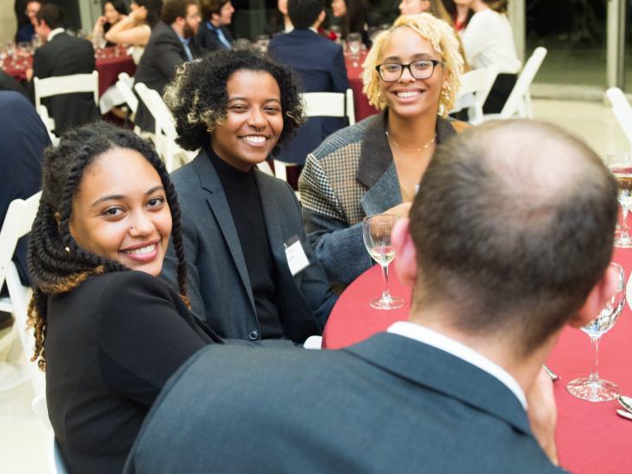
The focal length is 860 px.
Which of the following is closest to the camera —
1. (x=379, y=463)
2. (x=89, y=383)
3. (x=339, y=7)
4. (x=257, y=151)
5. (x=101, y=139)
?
(x=379, y=463)

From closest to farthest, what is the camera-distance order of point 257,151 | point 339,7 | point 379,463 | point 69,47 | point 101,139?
1. point 379,463
2. point 101,139
3. point 257,151
4. point 69,47
5. point 339,7

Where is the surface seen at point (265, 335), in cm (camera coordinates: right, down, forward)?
(-14, 28, 248)

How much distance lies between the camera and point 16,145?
342 centimetres

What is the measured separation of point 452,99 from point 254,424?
8.14 feet

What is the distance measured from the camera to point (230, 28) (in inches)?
504

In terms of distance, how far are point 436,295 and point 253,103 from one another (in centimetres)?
186

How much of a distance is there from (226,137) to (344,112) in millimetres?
2338

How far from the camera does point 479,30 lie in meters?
6.33

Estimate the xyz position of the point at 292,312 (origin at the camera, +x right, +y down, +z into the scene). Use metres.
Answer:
(-0.07, 0.22, 2.55)

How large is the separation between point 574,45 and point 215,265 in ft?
28.2

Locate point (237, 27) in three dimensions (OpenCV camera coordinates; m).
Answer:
(-1.18, -3.13, 12.91)

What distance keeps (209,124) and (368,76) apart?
769 mm

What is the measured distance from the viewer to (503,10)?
6678mm

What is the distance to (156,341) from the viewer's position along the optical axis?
1.40 m

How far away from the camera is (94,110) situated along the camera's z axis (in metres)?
6.54

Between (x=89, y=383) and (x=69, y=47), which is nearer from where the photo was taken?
(x=89, y=383)

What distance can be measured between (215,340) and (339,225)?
3.82 feet

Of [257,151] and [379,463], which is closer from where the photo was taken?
[379,463]

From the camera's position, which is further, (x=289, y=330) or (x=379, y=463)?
(x=289, y=330)

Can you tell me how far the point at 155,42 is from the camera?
6.59 metres

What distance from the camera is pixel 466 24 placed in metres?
7.35

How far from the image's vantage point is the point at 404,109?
2.86m
